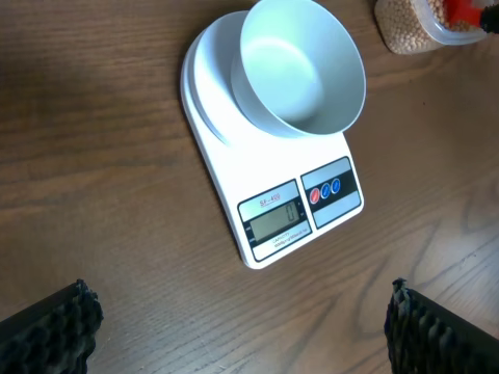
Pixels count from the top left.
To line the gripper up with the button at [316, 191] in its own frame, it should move 6.9 centimetres right and 7.7 centimetres down.
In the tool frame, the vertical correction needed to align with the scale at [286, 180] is 6.0 centimetres down.
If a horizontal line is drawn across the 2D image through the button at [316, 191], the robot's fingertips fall below it.
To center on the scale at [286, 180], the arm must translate right.
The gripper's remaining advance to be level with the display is 19.5 centimetres.
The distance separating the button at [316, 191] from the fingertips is 24.7 centimetres.
